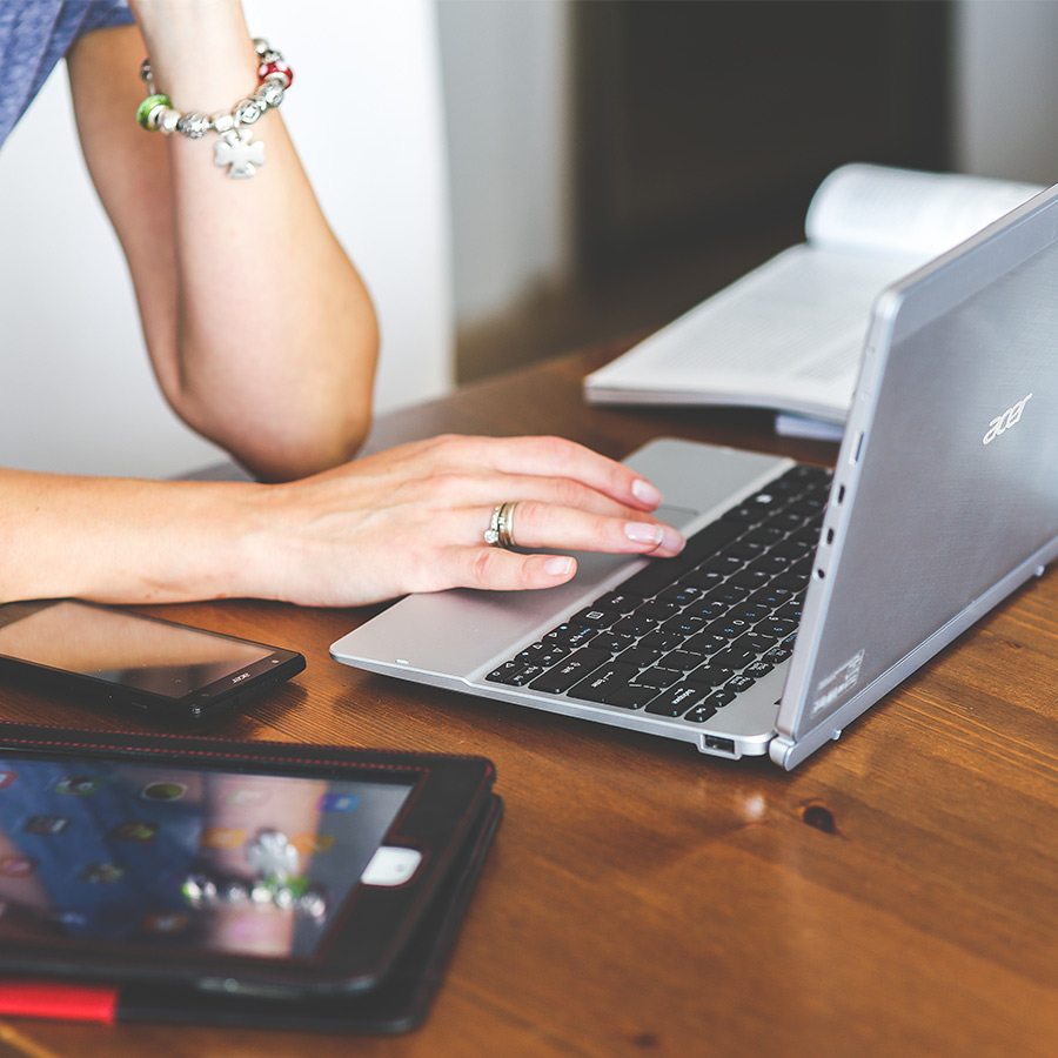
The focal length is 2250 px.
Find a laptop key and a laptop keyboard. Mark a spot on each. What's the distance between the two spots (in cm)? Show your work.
Laptop key: pixel (682, 560), depth ≈ 100.8 cm
Laptop keyboard: pixel (692, 614), depth ≈ 95.3 cm
Offset across the image ≈ 2.2 cm
Depth offset = 100.8 - 95.3 = 5.5 cm
Total distance = sqrt(offset across the image^2 + depth offset^2) = sqrt(2.2^2 + 5.5^2) = 5.9 cm
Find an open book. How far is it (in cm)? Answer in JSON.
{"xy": [807, 299], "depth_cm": 134.4}
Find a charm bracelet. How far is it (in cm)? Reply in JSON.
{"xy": [228, 124], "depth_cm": 113.7}
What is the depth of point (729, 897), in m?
0.80
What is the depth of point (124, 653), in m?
0.96
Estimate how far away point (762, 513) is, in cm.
105.6
